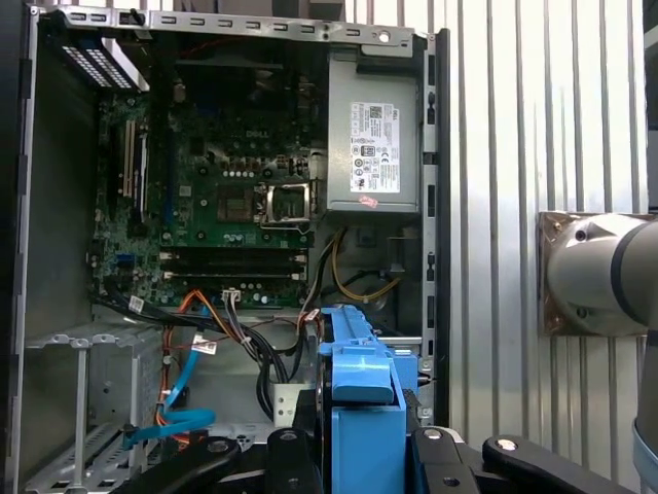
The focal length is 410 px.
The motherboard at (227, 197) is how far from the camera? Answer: About 47.1 cm.
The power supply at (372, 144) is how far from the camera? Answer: About 34.7 cm.
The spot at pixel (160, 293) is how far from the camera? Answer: About 45.9 cm.
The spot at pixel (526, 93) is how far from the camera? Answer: About 53.3 cm.
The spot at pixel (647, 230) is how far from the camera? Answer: About 41.4 cm.
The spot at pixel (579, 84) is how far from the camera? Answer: About 54.0 cm.
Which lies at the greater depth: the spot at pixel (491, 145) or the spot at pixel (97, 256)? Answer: The spot at pixel (491, 145).
